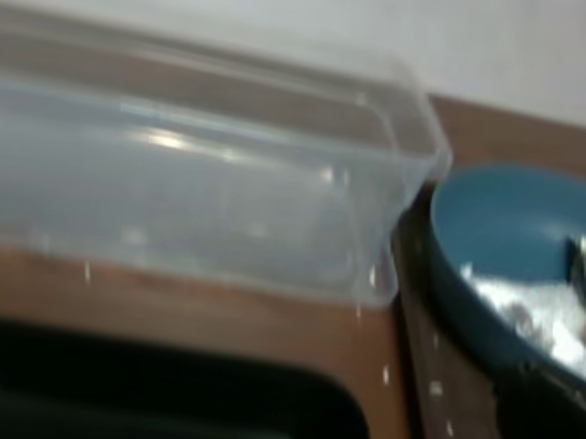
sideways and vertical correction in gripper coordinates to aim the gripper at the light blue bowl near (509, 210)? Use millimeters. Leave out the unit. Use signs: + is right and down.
[198, 126]
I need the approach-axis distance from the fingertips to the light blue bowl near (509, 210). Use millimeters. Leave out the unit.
291
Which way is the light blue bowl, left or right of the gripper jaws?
right
